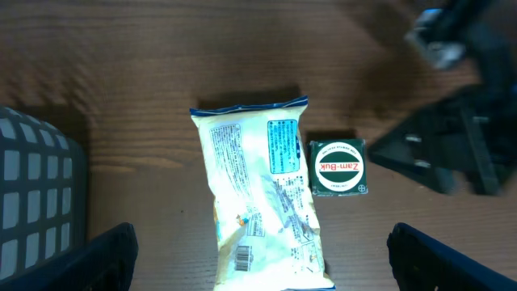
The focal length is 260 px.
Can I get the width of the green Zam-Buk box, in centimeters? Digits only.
6.1

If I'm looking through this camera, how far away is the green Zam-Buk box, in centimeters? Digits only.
29.8

